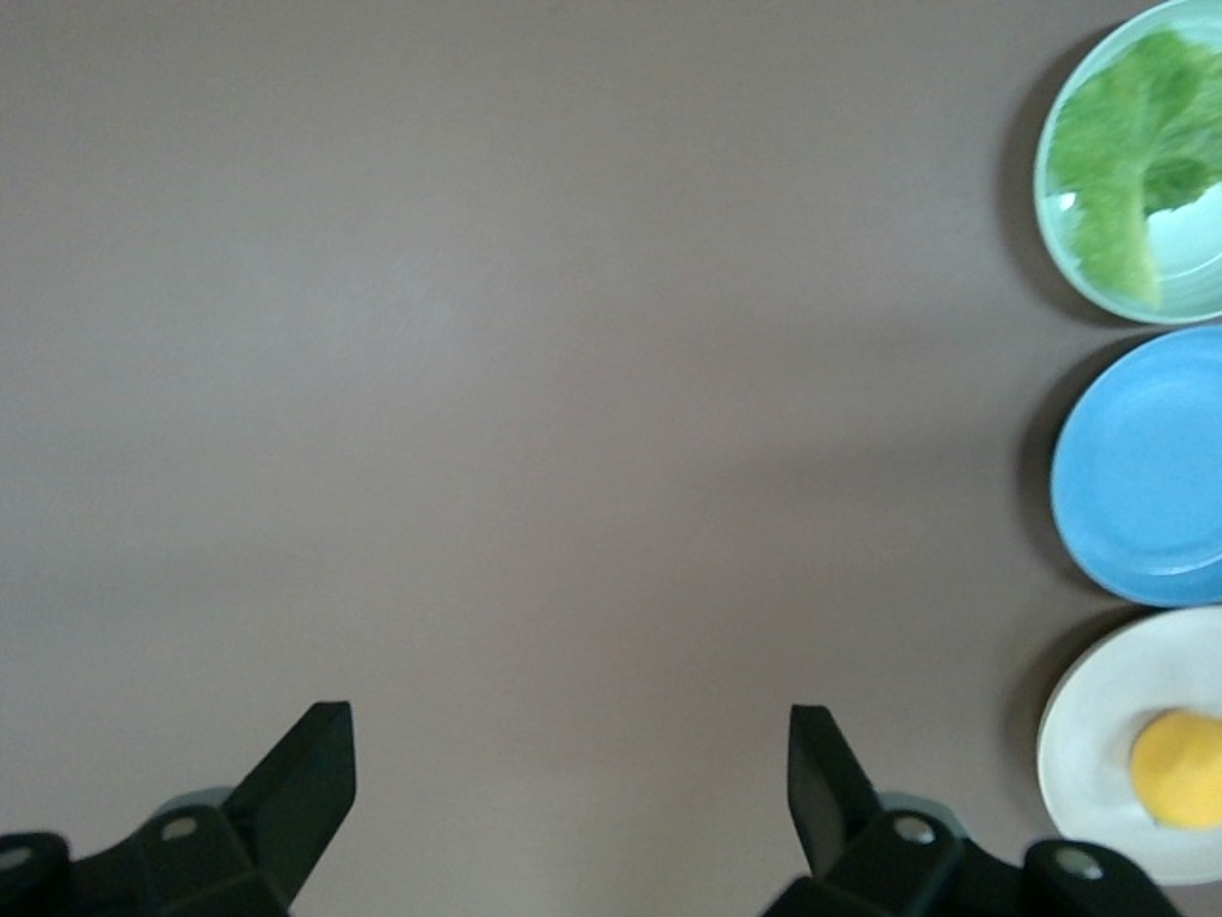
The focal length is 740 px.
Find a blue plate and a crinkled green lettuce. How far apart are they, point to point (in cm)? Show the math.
Blue plate: at (1138, 447), depth ≈ 52.0 cm
Crinkled green lettuce: at (1135, 151), depth ≈ 47.4 cm
Offset in the image plane ≈ 19.3 cm
Depth offset = 52.0 - 47.4 = 4.6 cm
Straight-line distance = √(offset in the image plane² + depth offset²) = √(19.3² + 4.6²) = 19.8 cm
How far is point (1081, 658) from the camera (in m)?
0.544
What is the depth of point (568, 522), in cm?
54.8
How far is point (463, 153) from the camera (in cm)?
50.0
